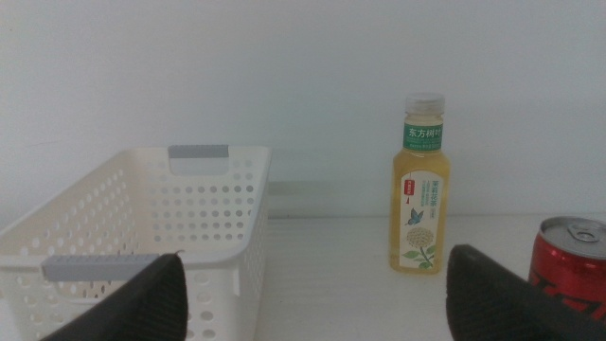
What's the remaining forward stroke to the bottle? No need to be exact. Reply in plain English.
Still 0.34 meters.

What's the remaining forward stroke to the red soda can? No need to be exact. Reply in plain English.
Still 0.14 meters.

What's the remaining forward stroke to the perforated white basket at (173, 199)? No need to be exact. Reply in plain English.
Still 0.38 meters.

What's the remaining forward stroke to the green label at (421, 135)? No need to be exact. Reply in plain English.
Still 0.35 meters.

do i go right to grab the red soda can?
yes

